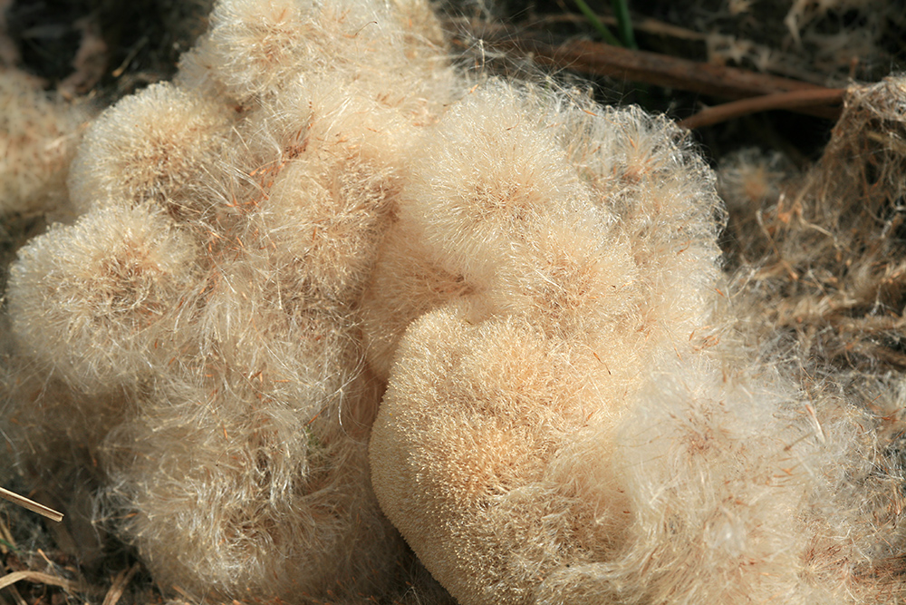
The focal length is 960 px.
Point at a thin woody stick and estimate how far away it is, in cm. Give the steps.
Location: (643, 65)
Opposite edges: (448, 27), (839, 112)
Apparent size = √((839 - 448)² + (112 - 27)²) = 400 px
Physical size ≈ 14.0 cm
Depth = focal length × physical size / apparent size = 960 × 14.0 / 400 = 33.6 cm
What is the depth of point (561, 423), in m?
0.233
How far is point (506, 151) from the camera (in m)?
0.250
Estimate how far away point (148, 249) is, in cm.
26.3
